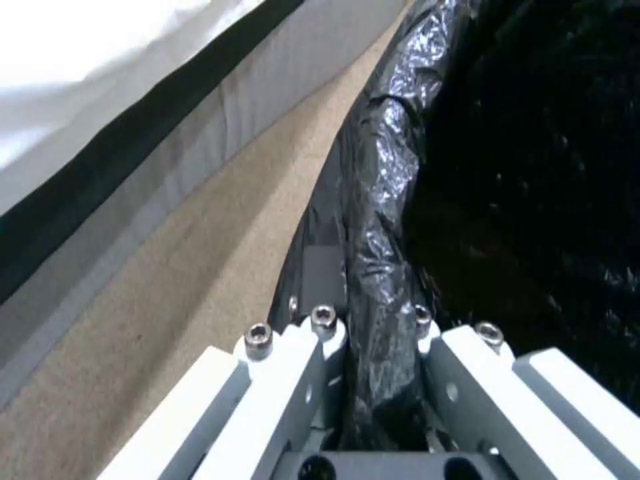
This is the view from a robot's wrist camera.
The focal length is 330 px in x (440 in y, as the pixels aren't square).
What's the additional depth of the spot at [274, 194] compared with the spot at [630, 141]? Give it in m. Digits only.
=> 0.452
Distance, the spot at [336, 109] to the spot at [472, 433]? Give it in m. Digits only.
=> 0.743
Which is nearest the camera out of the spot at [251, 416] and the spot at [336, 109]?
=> spot at [251, 416]
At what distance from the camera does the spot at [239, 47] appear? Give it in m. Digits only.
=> 0.461
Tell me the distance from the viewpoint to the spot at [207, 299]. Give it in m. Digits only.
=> 0.508
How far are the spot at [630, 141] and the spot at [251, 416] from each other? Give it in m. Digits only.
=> 0.220
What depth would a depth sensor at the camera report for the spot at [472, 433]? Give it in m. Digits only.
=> 0.075
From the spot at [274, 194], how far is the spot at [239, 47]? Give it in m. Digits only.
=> 0.217
